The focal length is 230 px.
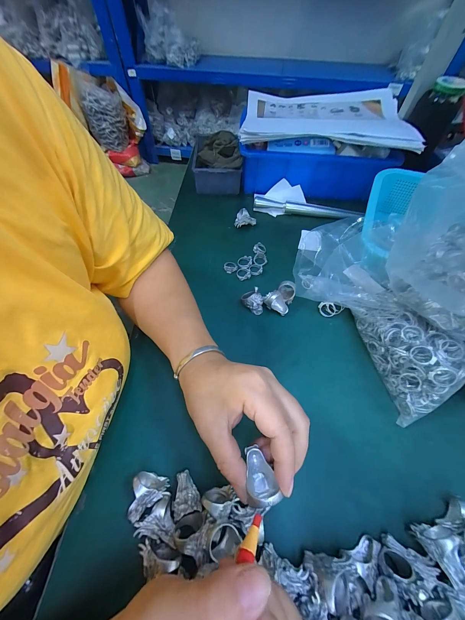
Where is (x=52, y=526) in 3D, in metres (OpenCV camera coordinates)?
(-0.139, 0.167, 0.181)

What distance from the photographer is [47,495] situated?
0.172 m

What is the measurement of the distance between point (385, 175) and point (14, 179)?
1.518ft

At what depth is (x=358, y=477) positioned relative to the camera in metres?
0.238

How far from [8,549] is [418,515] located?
333mm

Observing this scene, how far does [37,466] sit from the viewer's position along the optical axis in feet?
0.557

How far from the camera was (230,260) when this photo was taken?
388 mm

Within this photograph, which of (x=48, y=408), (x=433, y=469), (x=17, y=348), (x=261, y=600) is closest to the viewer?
(x=261, y=600)

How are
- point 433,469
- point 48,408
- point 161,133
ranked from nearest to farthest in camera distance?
1. point 48,408
2. point 433,469
3. point 161,133

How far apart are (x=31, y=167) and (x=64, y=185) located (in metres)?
0.018

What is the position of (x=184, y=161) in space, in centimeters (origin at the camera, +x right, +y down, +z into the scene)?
(-45.3, -140.4, 220.4)

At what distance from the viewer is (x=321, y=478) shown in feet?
0.774

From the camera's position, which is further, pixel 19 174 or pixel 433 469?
pixel 433 469

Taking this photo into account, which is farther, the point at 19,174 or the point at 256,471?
the point at 256,471

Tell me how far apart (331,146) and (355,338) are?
33.8 centimetres

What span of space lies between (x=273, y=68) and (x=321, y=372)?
2.061 metres

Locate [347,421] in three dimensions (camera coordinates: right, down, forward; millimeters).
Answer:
(131, 128, 268)

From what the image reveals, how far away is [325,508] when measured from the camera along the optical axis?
0.223 m

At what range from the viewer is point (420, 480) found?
0.241 meters

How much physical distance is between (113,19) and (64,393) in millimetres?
2595

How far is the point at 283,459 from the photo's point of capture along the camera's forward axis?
159mm

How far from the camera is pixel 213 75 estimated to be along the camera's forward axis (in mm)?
1882

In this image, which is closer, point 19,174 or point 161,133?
point 19,174
